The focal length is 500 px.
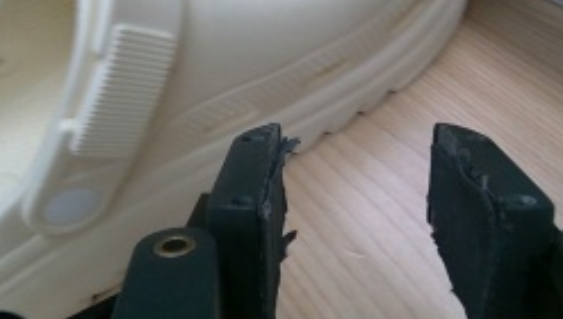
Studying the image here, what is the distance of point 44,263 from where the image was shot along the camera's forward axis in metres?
0.161

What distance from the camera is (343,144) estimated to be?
0.632ft

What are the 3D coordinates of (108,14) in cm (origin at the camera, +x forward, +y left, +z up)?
(11.8, 4.1, 3.4)

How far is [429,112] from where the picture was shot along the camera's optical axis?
0.618ft

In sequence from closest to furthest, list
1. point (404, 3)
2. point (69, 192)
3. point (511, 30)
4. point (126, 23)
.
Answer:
point (126, 23)
point (69, 192)
point (404, 3)
point (511, 30)

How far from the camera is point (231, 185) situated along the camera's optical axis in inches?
3.18

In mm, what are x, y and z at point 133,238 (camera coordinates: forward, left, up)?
(175, 50, -27)

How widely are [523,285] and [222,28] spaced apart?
10.2 cm

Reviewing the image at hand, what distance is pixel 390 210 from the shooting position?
17.6 cm

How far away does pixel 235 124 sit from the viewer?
0.165 m

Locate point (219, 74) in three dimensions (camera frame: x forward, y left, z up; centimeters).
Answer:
(14.7, 1.8, 2.5)

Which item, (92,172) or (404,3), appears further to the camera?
(404,3)

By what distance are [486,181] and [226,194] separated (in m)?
0.042

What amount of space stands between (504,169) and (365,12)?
94 mm

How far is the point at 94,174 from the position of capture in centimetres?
14.1

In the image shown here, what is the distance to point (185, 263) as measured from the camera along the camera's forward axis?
0.225ft

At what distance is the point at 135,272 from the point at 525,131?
0.507ft

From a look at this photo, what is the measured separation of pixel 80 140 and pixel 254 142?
0.055 meters

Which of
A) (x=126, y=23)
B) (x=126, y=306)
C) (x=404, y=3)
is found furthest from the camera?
(x=404, y=3)

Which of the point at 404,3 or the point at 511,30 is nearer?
the point at 404,3

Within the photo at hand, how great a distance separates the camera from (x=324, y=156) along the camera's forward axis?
192 mm

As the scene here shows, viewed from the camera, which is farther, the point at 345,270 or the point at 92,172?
the point at 345,270

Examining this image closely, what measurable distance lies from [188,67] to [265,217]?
0.077 m
